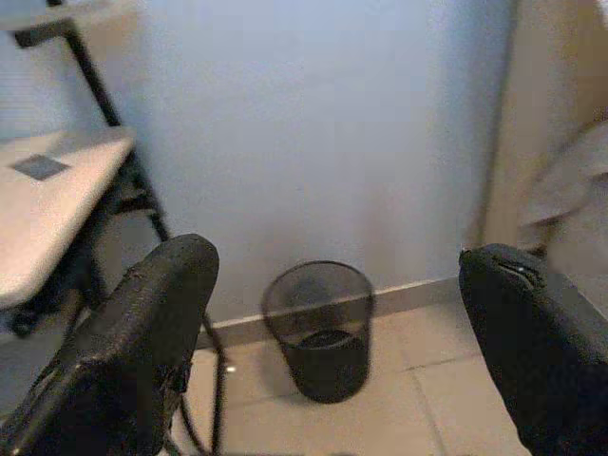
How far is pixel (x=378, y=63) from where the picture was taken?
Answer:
28.1 inches.
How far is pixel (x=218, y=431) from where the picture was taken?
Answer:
34.5 inches.
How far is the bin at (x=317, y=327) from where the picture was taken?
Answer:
40.3 inches.
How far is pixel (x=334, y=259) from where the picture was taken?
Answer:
37.3 inches.
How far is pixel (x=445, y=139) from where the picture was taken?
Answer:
32.0 inches.
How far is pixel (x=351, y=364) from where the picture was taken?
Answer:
33.7 inches.
